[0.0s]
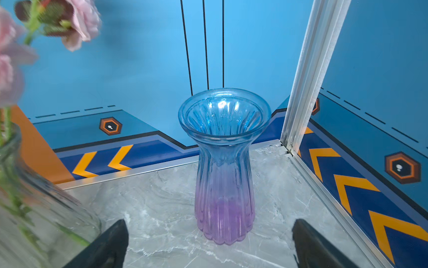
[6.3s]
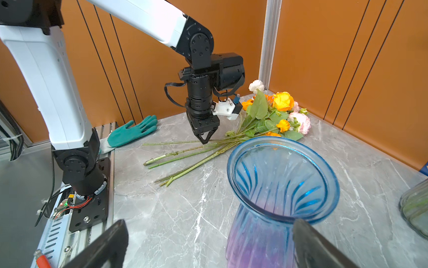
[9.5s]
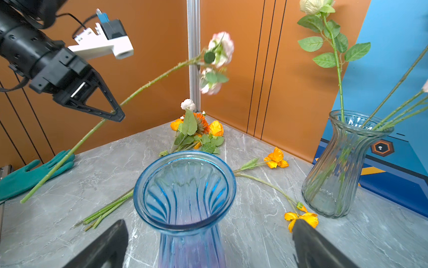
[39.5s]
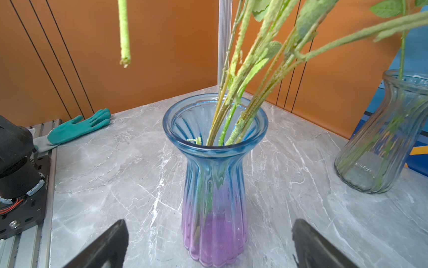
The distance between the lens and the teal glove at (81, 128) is 51.5 cm.
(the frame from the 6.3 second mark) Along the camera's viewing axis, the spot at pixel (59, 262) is 30.1 cm out.
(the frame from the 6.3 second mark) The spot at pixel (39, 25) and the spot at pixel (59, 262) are 36.9 cm apart.
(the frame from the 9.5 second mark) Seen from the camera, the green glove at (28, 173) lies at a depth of 45.6 cm.
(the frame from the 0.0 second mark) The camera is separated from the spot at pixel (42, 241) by 23.1 cm.
